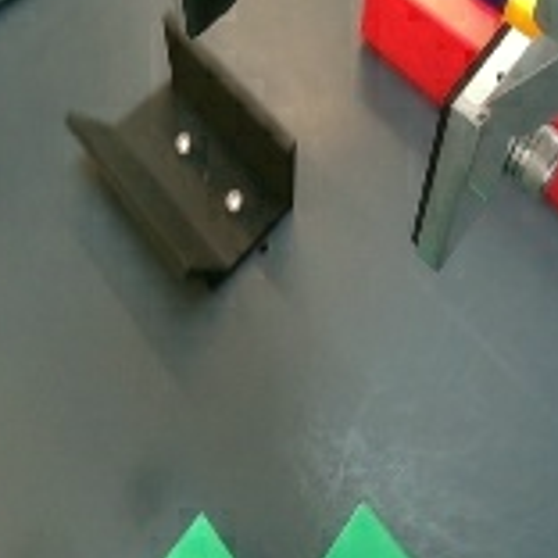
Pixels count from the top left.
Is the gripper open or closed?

The gripper is open, with a gap between its two green fingertips.

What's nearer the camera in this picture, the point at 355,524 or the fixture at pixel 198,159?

point at 355,524

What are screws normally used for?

Screws are normally used to fasten parts together.

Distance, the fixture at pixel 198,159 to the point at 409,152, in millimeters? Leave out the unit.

143

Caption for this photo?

A black angled bracket sits on a dark grey surface in front of two green gripper tips.

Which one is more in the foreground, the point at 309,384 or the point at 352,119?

point at 309,384

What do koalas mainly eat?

Eucalyptus leaves

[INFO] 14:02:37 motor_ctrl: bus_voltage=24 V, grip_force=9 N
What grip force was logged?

9 N

